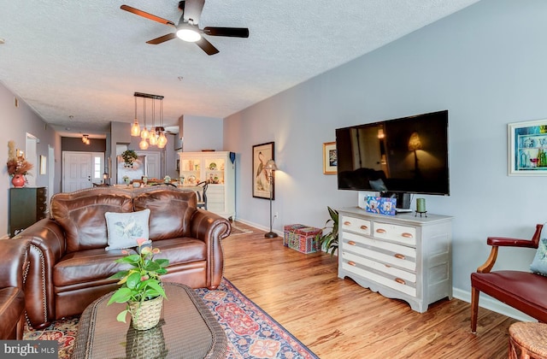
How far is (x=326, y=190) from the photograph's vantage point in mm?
4266

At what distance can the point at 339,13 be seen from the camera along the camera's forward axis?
2.70 meters

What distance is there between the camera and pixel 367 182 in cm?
318

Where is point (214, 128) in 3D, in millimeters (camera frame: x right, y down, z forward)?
(-1595, -1366, 7492)

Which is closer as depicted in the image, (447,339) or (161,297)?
(161,297)

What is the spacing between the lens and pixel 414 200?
312 centimetres

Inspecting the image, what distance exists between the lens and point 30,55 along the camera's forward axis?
357cm

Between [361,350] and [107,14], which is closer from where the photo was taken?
[361,350]

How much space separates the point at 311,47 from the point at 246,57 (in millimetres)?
873

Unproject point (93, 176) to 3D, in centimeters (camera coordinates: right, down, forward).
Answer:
(-740, -12, 1147)

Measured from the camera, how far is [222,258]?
9.51 ft

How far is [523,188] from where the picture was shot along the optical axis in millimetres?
2309

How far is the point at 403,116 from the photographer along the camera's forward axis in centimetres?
320

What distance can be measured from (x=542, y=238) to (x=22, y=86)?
7226mm

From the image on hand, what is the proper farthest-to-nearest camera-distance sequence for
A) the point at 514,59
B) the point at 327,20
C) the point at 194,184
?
1. the point at 194,184
2. the point at 327,20
3. the point at 514,59

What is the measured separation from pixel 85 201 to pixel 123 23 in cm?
186

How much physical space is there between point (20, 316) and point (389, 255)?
2829 mm

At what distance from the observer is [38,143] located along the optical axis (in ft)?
24.7

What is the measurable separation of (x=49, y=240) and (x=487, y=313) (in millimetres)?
3723

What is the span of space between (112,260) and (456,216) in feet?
10.6

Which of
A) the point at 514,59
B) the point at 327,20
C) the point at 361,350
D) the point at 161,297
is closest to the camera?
the point at 161,297

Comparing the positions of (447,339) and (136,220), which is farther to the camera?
(136,220)

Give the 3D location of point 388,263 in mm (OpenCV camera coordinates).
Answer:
(1118, 819, 2713)
